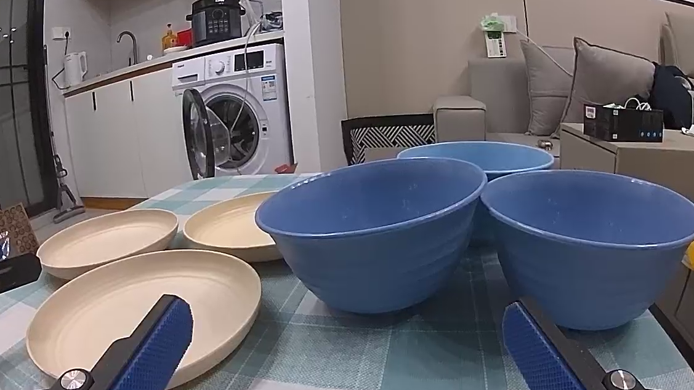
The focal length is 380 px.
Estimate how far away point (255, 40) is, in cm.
163.5
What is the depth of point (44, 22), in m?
1.79
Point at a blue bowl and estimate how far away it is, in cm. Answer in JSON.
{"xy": [376, 236], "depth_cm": 19.7}
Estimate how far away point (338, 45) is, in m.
1.97
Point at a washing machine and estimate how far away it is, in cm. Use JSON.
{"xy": [236, 106], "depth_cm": 166.1}
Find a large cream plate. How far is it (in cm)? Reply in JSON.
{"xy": [99, 308], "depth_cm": 26.7}
